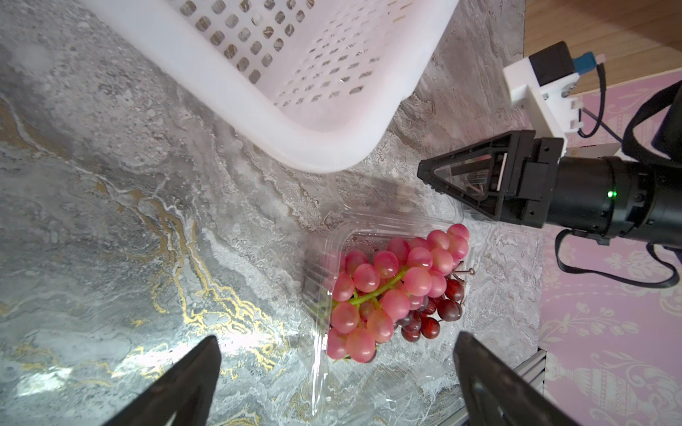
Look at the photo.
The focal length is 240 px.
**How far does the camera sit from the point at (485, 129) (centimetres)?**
Roughly 38.8 centimetres.

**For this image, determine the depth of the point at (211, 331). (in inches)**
Close to 6.4 inches.

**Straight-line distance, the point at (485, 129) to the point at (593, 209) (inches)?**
It's about 9.6 inches.

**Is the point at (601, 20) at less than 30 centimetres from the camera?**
no

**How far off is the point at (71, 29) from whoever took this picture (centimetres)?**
About 12.0 centimetres from the camera.

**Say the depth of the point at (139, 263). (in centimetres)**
About 13.9 centimetres.

